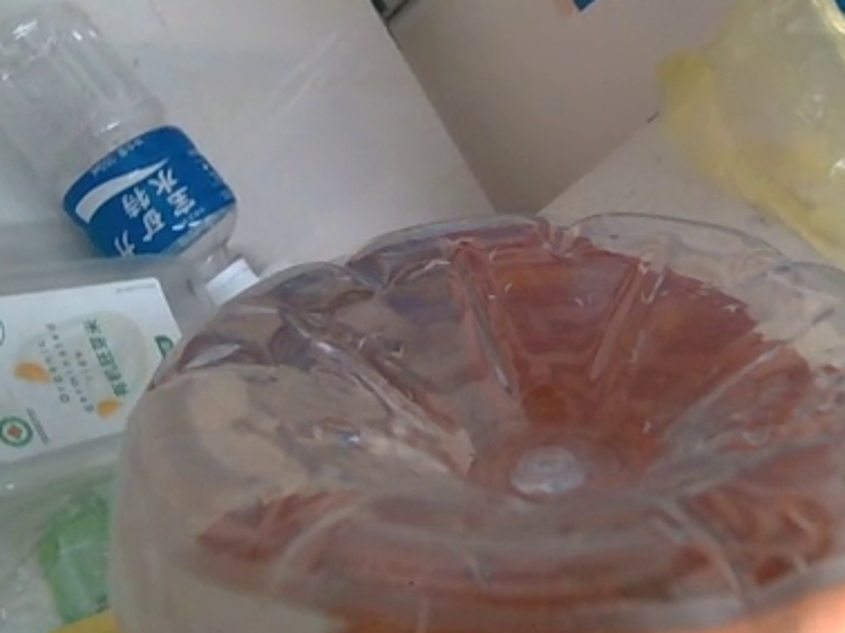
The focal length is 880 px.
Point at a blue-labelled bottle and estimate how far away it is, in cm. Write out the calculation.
Pixel: (61, 92)
Opposite edges: (63, 206), (166, 120)
Size in the image = √((166 - 63)² + (206 - 120)²) = 134 px
Physical size ≈ 5.8 cm
Distance from the camera = focal length · physical size / size in the image = 880 · 5.8 / 134 = 38.1 cm
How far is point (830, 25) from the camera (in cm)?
45.1
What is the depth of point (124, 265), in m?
0.355
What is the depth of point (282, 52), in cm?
60.8
